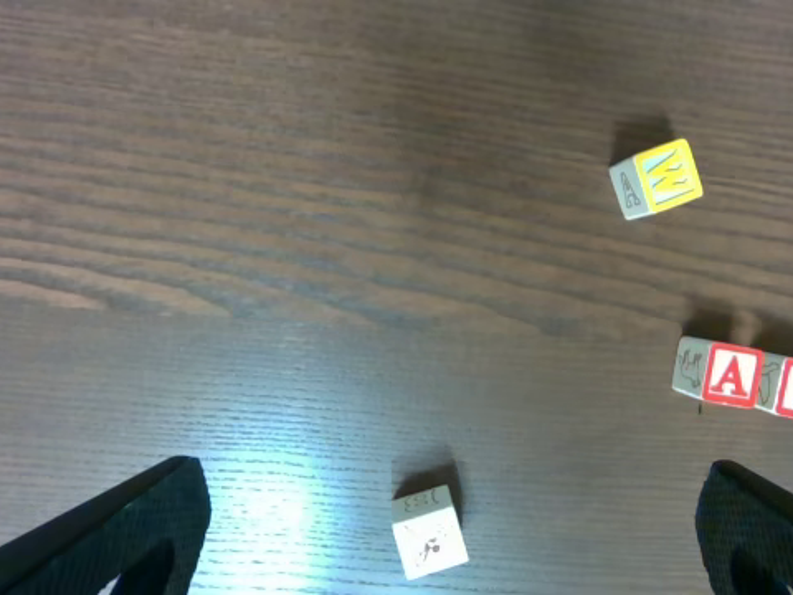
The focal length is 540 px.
vertical end effector jog to the yellow block in wrist frame (mm; use signs: + is down) = -13
left or right from the fingertips to the yellow block = right
forward gap from the gripper tips along the tool axis to the yellow block (mm) = 190
